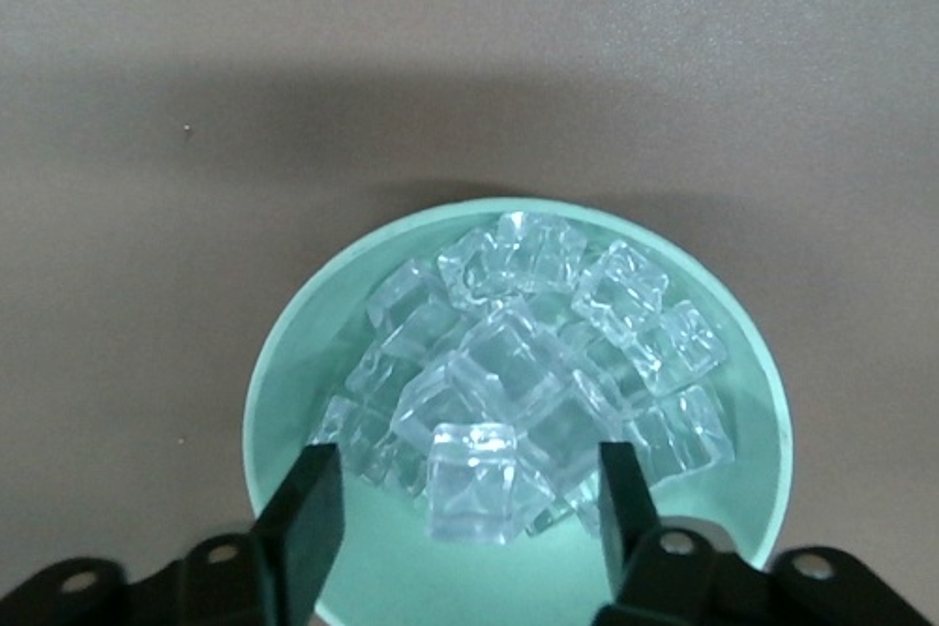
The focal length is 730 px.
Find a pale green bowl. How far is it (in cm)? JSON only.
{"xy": [409, 595], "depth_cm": 20.2}
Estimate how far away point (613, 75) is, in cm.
20.5
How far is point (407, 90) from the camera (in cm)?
20.8
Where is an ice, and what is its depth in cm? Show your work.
Position in the image: (471, 458)
Endpoints: (472, 426), (472, 540)
Span in the image = 540 − 426 = 114 px
Actual span ≈ 3.1 cm
Distance = focal length × actual span ÷ span in the image = 730 × 3.1 ÷ 114 = 19.9 cm
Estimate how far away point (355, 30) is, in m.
0.206
